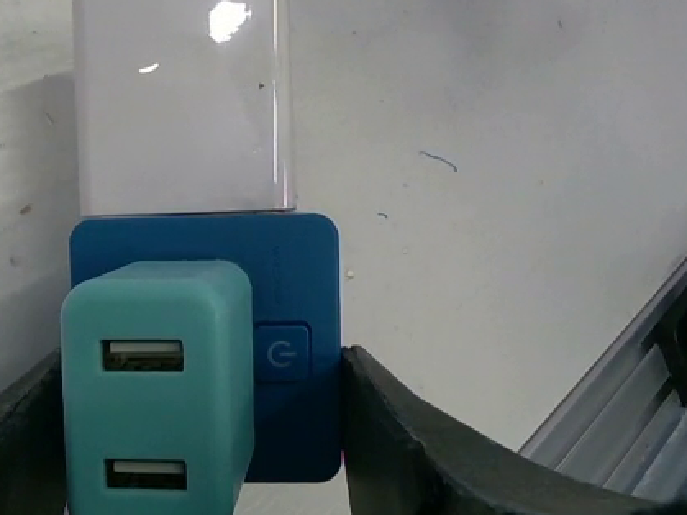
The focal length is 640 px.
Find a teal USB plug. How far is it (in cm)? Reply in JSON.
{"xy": [158, 333], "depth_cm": 10.4}
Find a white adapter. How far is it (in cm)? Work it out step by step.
Position in the image: (182, 71)
Endpoints: (78, 105), (289, 97)
Size in the image = sqrt((289 - 78)^2 + (105 - 97)^2) = 211 px
Actual size ≈ 4.9 cm
Depth = focal length * actual size / size in the image = 640 * 4.9 / 211 = 14.9 cm
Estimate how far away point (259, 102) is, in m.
0.145
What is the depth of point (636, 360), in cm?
34.4
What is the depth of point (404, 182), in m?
0.269
